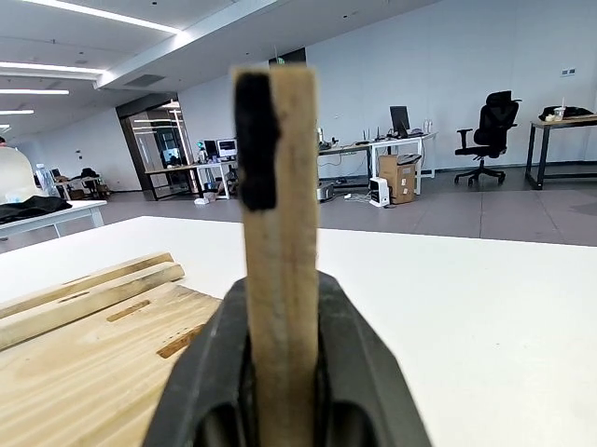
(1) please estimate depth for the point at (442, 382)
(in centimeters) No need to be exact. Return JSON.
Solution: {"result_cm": 17}
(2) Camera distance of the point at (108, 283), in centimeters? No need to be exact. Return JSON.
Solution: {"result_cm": 30}
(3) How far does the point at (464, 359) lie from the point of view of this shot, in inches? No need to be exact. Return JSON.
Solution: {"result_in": 7}
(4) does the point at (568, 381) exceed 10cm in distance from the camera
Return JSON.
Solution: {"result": true}
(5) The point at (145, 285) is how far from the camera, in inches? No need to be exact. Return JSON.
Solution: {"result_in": 12}
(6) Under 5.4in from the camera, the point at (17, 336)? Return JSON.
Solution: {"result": false}
